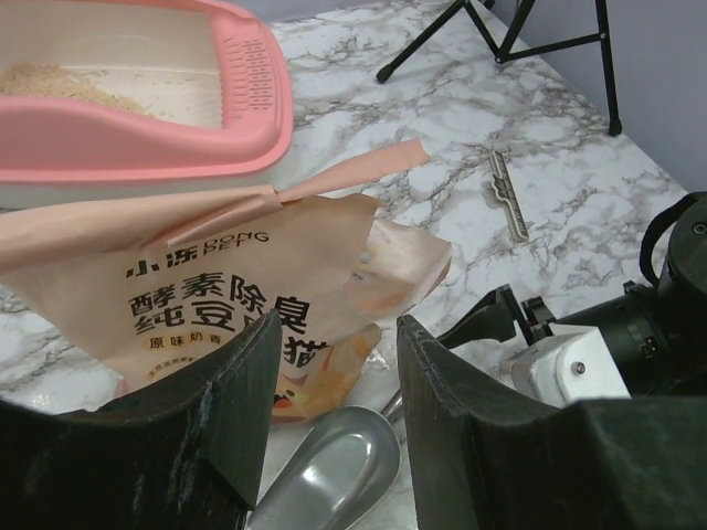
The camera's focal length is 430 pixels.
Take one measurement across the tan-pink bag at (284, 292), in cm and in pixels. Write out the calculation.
Actual size ≈ 22.9 cm
Edges: (62, 333), (448, 263)
Size in pixels = √((448 - 62)² + (333 - 263)²) = 392 px
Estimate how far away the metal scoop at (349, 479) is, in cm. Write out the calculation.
Actual size ≈ 8.6 cm
Edges: (302, 444), (378, 501)
Size in pixels = √((378 - 302)² + (501 - 444)²) = 95 px
Depth = focal length × actual size / size in pixels = 430 × 8.6 / 95 = 38.9 cm
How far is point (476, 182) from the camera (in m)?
0.600
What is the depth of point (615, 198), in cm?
63.8
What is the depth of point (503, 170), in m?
0.609
